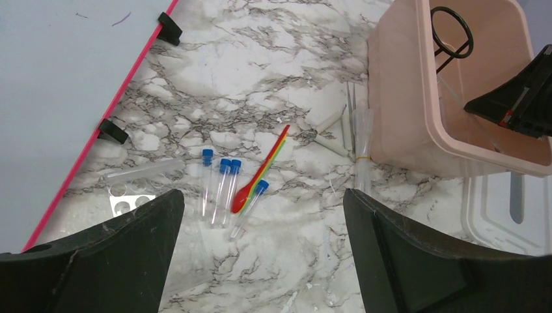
the whiteboard at [73, 42] left-right relation to gripper: left
the whiteboard at [73, 42] axial distance ahead of gripper: 17 cm
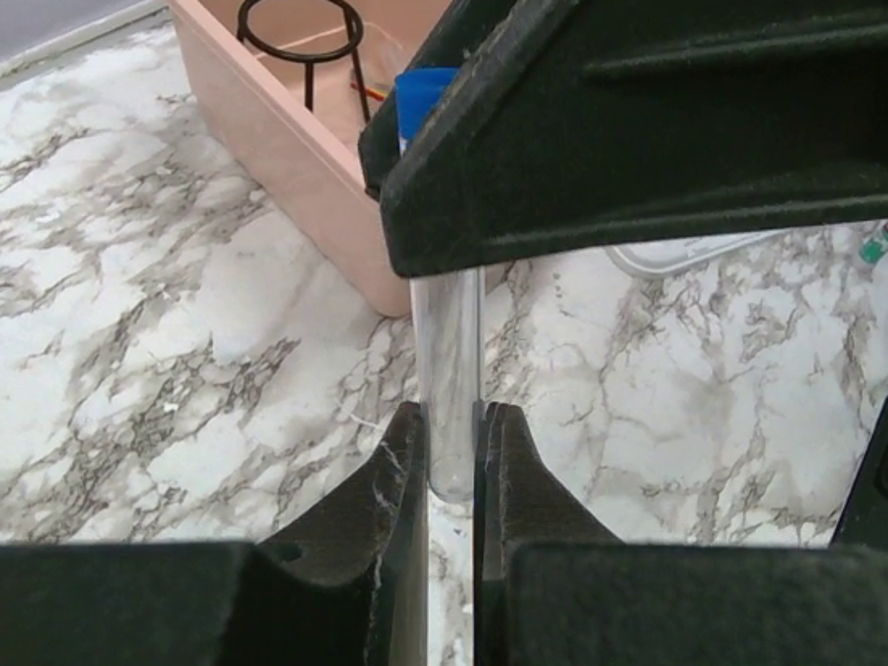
the blue cap axial distance ahead of gripper: 2 cm
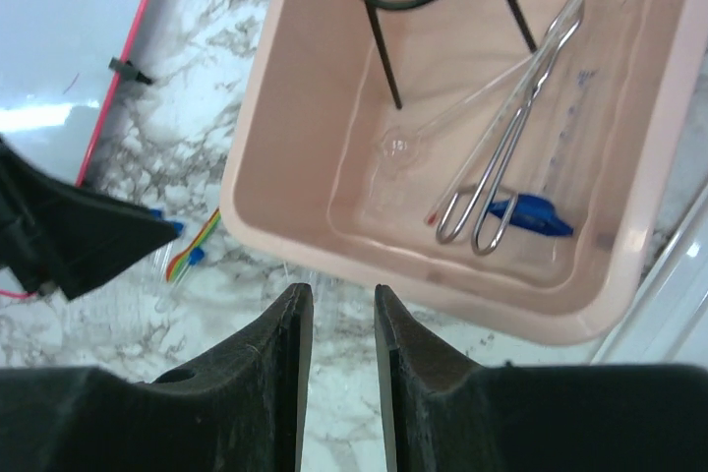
the blue clip at [536, 218] axial distance ahead of gripper: 10 cm
